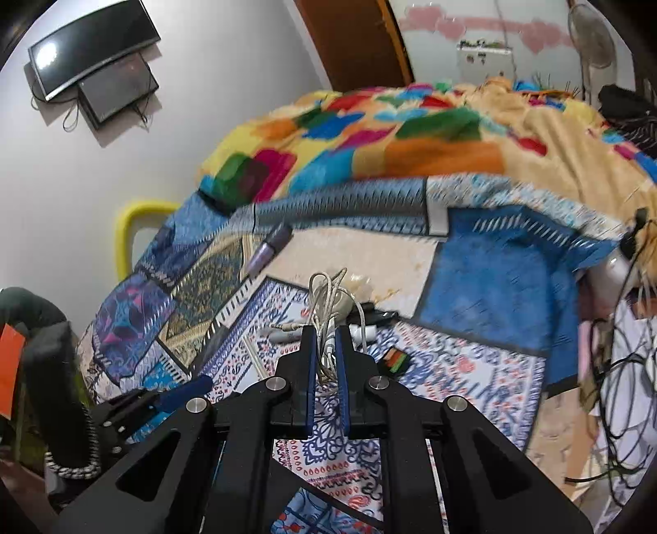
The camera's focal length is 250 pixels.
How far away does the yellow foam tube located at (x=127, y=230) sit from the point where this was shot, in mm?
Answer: 921 mm
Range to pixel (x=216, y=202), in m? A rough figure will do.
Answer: 0.68 m
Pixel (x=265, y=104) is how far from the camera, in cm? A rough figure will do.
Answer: 158 cm
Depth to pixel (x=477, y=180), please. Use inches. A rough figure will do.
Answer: 10 in
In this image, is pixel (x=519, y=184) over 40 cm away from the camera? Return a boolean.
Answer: false
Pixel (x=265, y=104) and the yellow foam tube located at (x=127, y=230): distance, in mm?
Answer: 1345 mm
